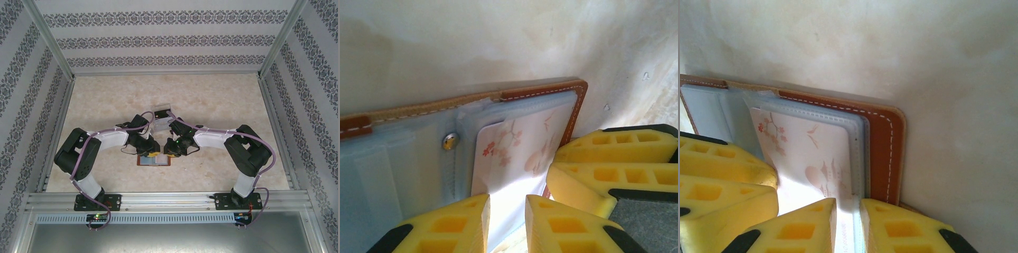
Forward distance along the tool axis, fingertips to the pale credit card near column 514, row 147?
0.009 m.
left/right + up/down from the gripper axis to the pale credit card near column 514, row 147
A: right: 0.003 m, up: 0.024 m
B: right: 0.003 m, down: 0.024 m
A
